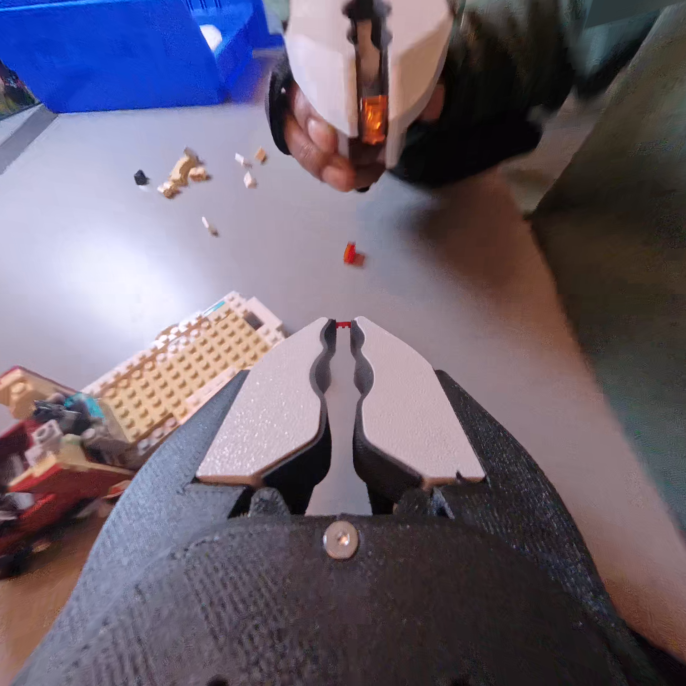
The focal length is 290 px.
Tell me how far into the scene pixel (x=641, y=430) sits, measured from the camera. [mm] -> About 153 mm.
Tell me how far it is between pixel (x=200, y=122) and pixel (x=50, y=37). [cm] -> About 18.0 cm.
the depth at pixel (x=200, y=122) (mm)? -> About 380 mm.
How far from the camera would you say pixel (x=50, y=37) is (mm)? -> About 343 mm.
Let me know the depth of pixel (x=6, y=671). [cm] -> About 12.4 cm.
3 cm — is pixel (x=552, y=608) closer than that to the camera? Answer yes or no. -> No.
